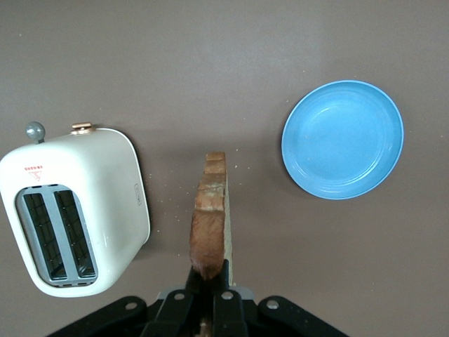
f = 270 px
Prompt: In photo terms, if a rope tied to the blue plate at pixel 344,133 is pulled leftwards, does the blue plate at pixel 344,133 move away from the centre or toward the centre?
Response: toward the centre

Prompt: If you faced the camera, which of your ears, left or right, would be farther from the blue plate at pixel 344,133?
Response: right

